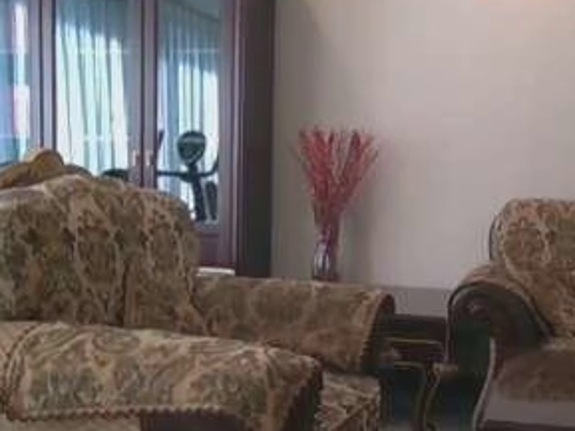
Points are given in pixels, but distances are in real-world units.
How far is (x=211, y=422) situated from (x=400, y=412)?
6.787ft

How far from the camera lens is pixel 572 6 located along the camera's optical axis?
3.58 m

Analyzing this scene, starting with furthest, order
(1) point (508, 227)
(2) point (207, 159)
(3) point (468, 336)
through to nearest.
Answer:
(2) point (207, 159)
(1) point (508, 227)
(3) point (468, 336)

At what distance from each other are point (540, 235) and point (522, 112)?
66.1 centimetres

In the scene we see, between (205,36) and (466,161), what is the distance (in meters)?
1.35

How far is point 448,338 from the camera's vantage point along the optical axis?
2.94 m

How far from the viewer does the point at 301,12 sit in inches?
157.79

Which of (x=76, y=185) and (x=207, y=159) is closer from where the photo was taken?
(x=76, y=185)

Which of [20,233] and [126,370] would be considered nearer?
[126,370]

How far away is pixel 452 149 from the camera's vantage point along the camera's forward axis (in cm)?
377.7

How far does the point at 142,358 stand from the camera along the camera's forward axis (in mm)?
1593

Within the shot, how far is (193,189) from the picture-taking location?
3.81m

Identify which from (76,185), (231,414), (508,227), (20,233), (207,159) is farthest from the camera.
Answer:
(207,159)

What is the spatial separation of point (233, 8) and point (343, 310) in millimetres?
1785

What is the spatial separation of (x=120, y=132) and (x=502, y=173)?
183.4cm

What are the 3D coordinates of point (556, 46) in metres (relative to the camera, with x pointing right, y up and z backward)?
(1.261, 0.797, -3.608)

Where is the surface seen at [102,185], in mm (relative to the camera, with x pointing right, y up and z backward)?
(-487, 76, -2203)

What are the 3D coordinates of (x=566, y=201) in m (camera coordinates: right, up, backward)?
(1.233, 0.064, -3.361)

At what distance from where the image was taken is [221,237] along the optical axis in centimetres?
373.3

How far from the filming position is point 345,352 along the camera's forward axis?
7.630 feet

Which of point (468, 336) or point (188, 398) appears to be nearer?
point (188, 398)

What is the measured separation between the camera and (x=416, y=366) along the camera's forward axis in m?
2.96

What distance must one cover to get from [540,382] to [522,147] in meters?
1.90
